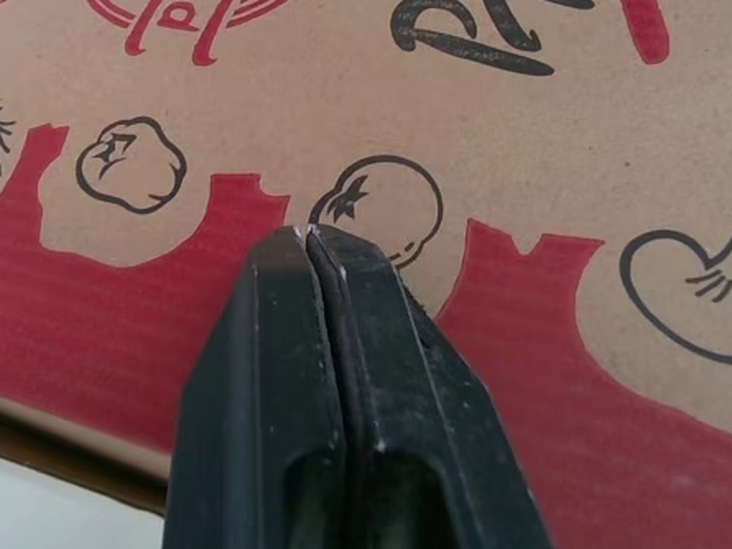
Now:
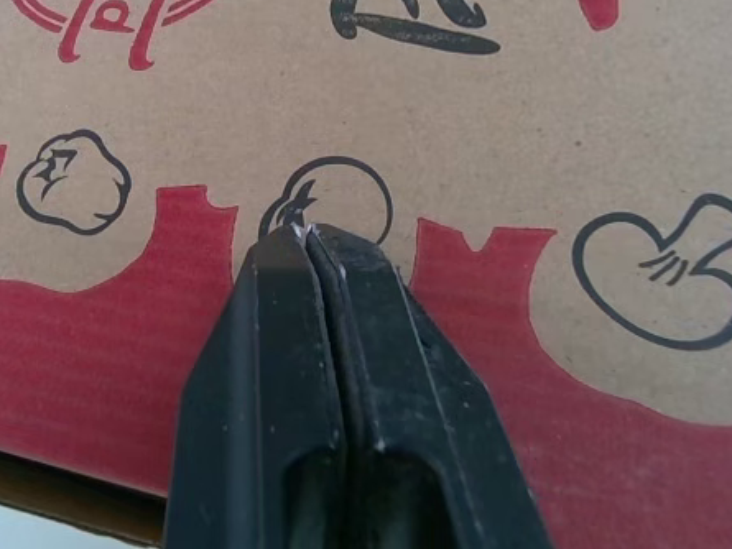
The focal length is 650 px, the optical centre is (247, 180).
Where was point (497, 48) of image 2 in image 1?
[551, 71]
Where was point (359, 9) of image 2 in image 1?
[418, 25]
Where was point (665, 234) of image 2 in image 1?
[711, 254]
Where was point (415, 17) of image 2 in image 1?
[473, 37]
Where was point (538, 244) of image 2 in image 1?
[586, 252]
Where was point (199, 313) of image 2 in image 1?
hidden
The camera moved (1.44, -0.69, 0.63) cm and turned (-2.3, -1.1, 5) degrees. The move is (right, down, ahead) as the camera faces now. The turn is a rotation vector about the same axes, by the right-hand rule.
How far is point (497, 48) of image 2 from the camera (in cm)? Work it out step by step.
In image 1: (551, 71)
Lens distortion: small
With the camera's turn undone = (551, 71) rotated by (2.3, 1.1, -5) degrees = (557, 16)
Parallax in x = 557 - 497 = 60 px
Pixels from centre = 557 - 247 = 310 px
Depth = (focal length × move right - pixels from centre × move ahead) / parallax = (650 × 1.44 - 310 × 0.63) / 60 = (936 - 195.3) / 60 = 740.7 / 60 = 12.3 cm
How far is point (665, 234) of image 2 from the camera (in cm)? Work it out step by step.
In image 1: (711, 254)
Lens distortion: too large to triangulate
Depth by eye ≈ 9.3 cm
